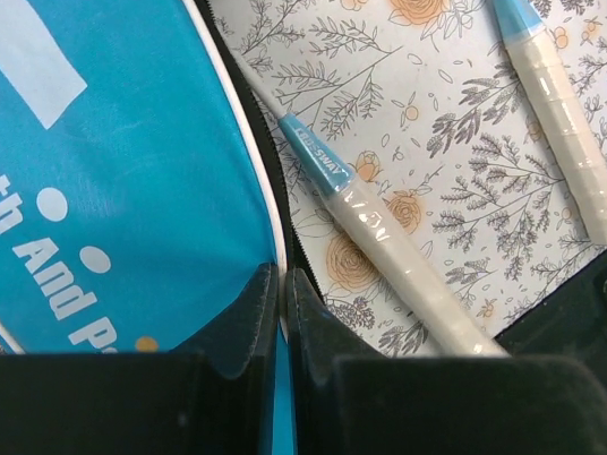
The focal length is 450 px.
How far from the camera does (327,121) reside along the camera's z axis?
0.863 ft

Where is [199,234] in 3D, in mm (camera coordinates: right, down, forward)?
(-32, 2, 137)

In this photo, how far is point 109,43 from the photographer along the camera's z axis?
0.121 meters

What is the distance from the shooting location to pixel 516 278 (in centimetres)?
32.1

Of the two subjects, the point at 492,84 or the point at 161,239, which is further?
the point at 492,84

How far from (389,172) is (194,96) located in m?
0.177

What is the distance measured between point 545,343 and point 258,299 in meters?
0.304

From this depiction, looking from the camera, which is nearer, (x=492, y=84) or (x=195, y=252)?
(x=195, y=252)

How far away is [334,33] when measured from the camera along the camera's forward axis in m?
0.260

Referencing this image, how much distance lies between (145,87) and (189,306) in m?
0.070

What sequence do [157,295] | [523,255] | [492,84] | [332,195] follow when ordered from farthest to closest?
[523,255]
[492,84]
[332,195]
[157,295]

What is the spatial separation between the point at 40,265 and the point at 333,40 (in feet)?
0.650

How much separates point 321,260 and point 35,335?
0.156 meters

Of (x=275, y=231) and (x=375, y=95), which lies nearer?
(x=275, y=231)

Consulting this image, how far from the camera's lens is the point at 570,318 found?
0.343m

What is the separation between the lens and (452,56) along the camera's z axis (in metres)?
0.288

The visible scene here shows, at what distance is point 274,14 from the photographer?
0.810ft

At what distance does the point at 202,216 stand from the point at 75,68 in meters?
0.056

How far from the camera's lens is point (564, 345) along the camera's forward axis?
1.128 ft

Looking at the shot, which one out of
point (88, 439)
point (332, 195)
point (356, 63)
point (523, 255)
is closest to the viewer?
point (88, 439)

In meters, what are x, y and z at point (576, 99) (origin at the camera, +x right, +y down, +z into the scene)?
(0.181, -0.085, 0.297)

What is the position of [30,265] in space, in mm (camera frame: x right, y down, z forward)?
(-96, 13, 151)

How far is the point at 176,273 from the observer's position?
0.468ft
